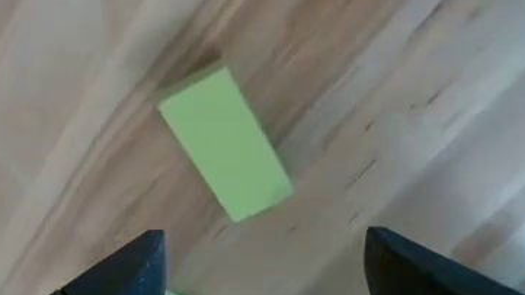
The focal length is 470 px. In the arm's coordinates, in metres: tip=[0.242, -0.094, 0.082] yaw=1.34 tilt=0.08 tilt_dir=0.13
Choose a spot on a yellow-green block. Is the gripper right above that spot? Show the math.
Yellow-green block: at (205, 109)
Where the gripper would land: (248, 128)
Gap right in the picture ≈ -0.016 m
Gap up in the picture ≈ 0.008 m
Picture right, in the arm's axes = (cos(yaw), sin(yaw)) = (cos(1.34), sin(1.34)) = (0.229, 0.973)
Picture up, in the arm's axes = (-sin(yaw), cos(yaw)) = (-0.973, 0.229)
Move = gap right × picture right + gap up × picture up = -0.016 × (0.229, 0.973) + 0.008 × (-0.973, 0.229) = (-0.011, -0.014) m
New position = tip + move = (0.242, -0.094) + (-0.011, -0.014) = (0.231, -0.108) m
Length of the move = √((-0.011)² + (-0.014)²) = 0.018 m
Lined up (within 0.02 m)? 0.018 < 0.02, so yes
